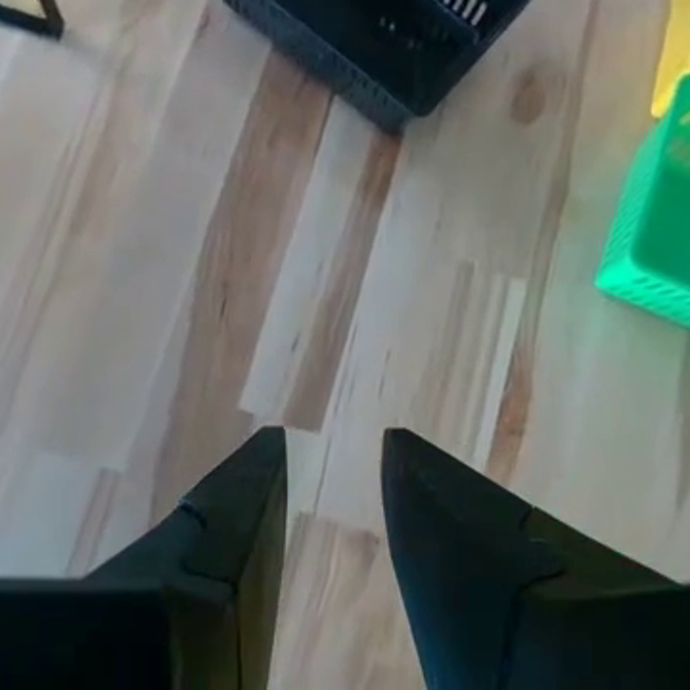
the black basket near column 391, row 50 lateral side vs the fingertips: right
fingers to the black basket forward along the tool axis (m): 0.283
